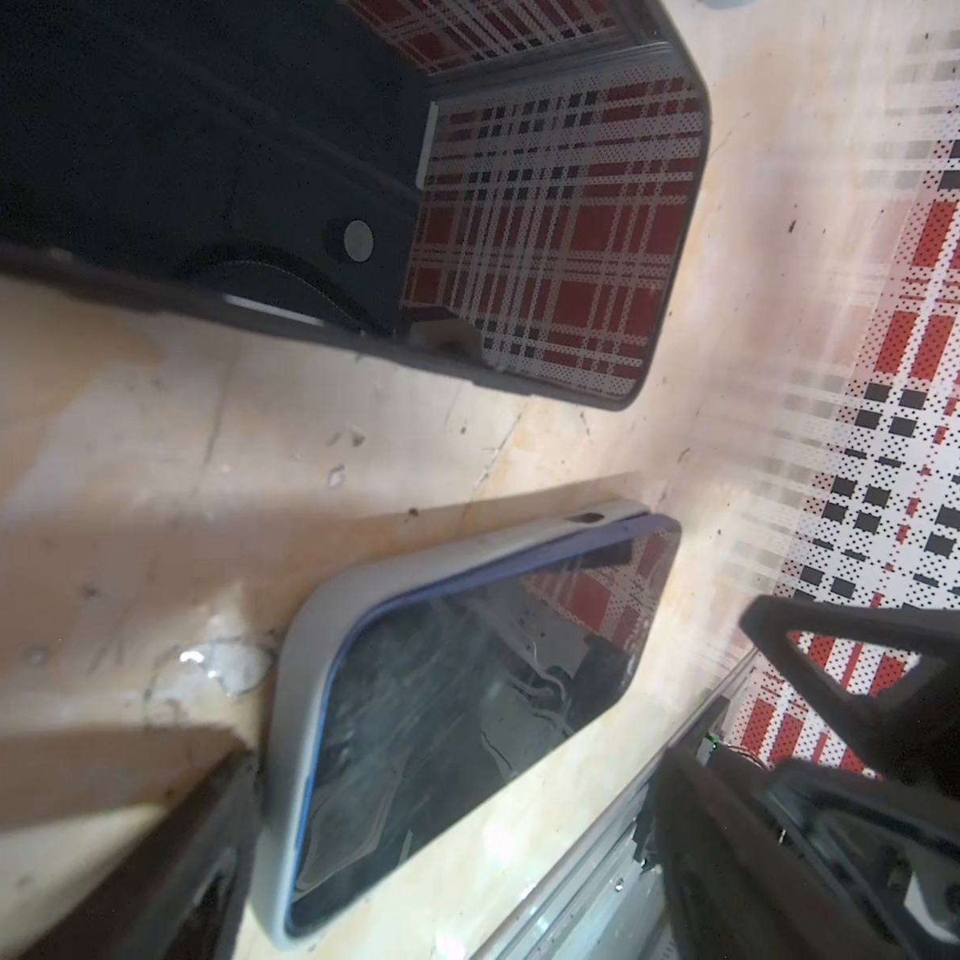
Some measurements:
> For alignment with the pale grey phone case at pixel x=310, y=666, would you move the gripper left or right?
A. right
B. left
B
